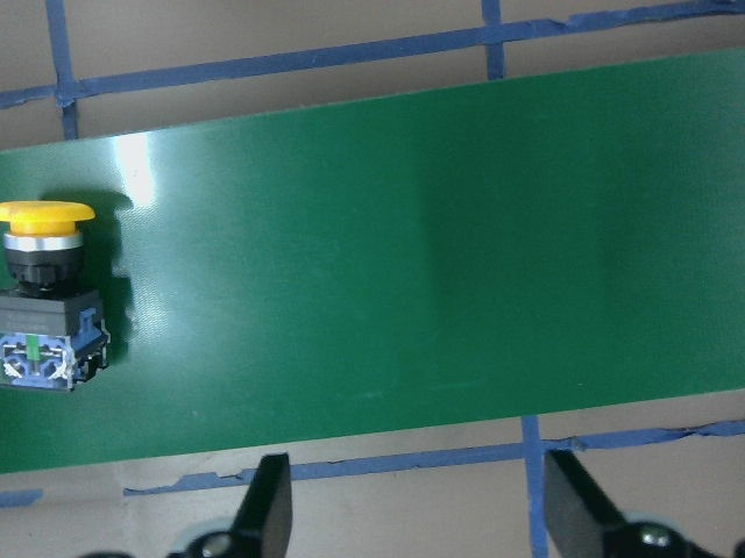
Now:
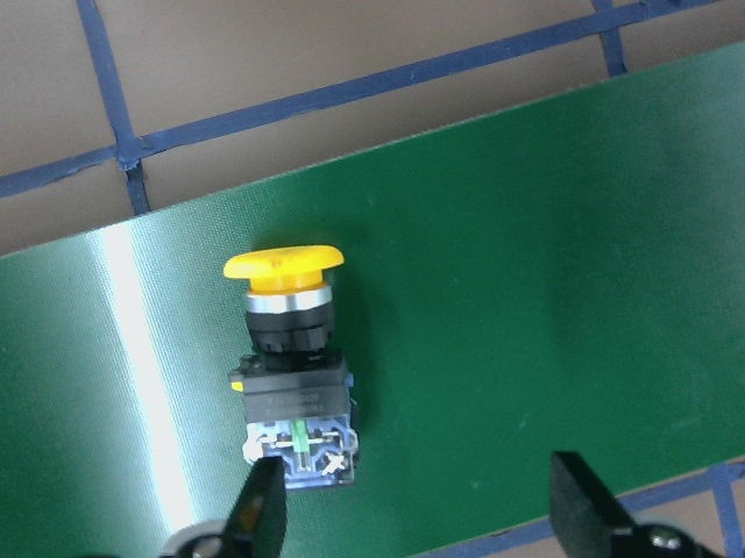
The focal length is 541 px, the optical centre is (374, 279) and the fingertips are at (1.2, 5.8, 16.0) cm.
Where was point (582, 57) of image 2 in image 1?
[467, 65]
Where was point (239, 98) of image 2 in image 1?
[164, 59]
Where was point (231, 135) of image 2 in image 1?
[153, 89]
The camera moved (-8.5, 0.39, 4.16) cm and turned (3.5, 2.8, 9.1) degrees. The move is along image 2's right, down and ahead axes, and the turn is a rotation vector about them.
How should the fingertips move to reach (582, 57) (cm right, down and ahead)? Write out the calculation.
Same point in image 1: (467, 65)
Lens distortion: small
Without the rotation = (467, 65) rotated by (-3.5, -2.8, -9.1) degrees = (407, 94)
Disparity in x = 407 − 582 = -175 px
Pixels from centre = 407 − 374 = 33 px
Depth = (focal length × move right − pixels from centre × move ahead) ÷ disparity = (541 × (-8.5) − 33 × 4.16) ÷ (-175) = (-4598.5 − 137.28) ÷ (-175) = -4735.78 ÷ (-175) = 27.1 cm
Right of the camera = (x − centre x) × depth ÷ focal length = (582 − 374) × 27.1 ÷ 541 = 10.4 cm
Down from the camera = (y − centre y) × depth ÷ focal length = (57 − 279) × 27.1 ÷ 541 = -11.1 cm
Offset = (right, down, depth) − fingertips = (10.4, -11.1, 27.1) − (1.2, 5.8, 16.0) = (9.2, -16.9, 11.1) cm
Would closing now pinch that exact spot? no
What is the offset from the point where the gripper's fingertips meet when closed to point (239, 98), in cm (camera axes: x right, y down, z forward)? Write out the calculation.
Same point in image 1: (164, 59)
Lens distortion: small
Without the rotation = (164, 59) rotated by (-3.5, -2.8, -9.1) degrees = (108, 130)
Disparity in x = 108 − 239 = -131 px
Pixels from centre = 108 − 374 = -266 px
Depth = (focal length × move right − pixels from centre × move ahead) ÷ disparity = (541 × (-8.5) − (-266) × 4.16) ÷ (-131) = (-4598.5 − (-1106.56)) ÷ (-131) = -3491.94 ÷ (-131) = 26.7 cm
Right of the camera = (x − centre x) × depth ÷ focal length = (239 − 374) × 26.7 ÷ 541 = -6.7 cm
Down from the camera = (y − centre y) × depth ÷ focal length = (98 − 279) × 26.7 ÷ 541 = -8.9 cm
Offset = (right, down, depth) − fingertips = (-6.7, -8.9, 26.7) − (1.2, 5.8, 16.0) = (-7.9, -14.7, 10.7) cm
Would closing now pinch that exact spot? no
